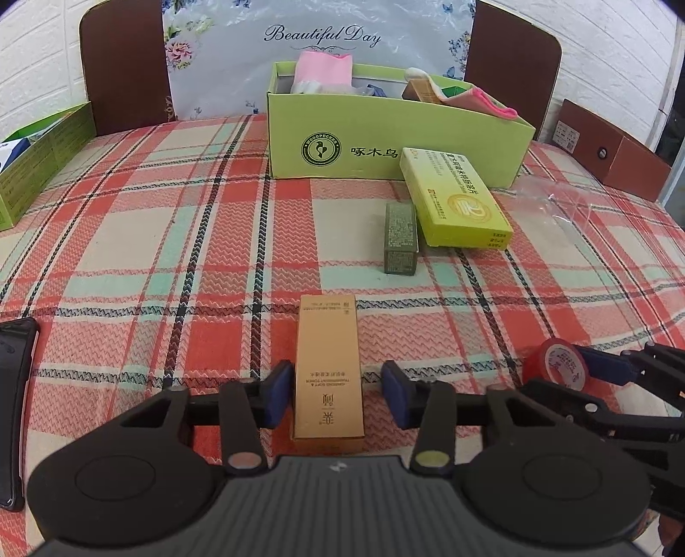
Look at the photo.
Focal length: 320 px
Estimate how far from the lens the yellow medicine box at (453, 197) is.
Around 23.0 cm.
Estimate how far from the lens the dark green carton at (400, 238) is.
Around 21.8 cm.
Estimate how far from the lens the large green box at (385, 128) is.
Around 26.6 cm.
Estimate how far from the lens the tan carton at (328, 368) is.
Around 13.8 cm.
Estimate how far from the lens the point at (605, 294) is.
Around 23.6 cm.
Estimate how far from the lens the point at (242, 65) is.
Around 38.8 cm.
